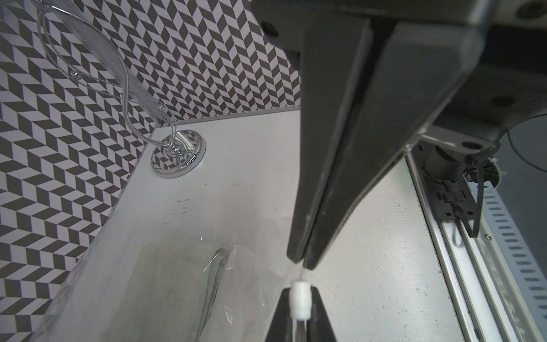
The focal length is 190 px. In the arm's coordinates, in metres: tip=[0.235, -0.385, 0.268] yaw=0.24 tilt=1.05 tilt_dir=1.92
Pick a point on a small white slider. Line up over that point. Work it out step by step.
Small white slider: pixel (300, 298)
Where the gripper would land: (312, 301)
Offset right in the picture ≈ 0.011 m (as if seen from straight overhead; perspective puts the point's pixel left of the landing spot)
Offset up in the picture ≈ -0.006 m
Picture right, in the arm's axes = (cos(yaw), sin(yaw)) = (cos(0.24), sin(0.24)) = (0.971, 0.238)
Picture up, in the arm's axes = (-sin(yaw), cos(yaw)) = (-0.238, 0.971)
Move = offset right · picture right + offset up · picture up = 0.011 · (0.971, 0.238) + (-0.006) · (-0.238, 0.971) = (0.012, -0.003) m
Goal = tip + move = (0.235, -0.385) + (0.012, -0.003) = (0.247, -0.388) m
Distance to move = √(0.012² + (-0.003)²) = 0.012 m
Lined up before moving (within 0.02 m)? 0.012 < 0.02, so yes
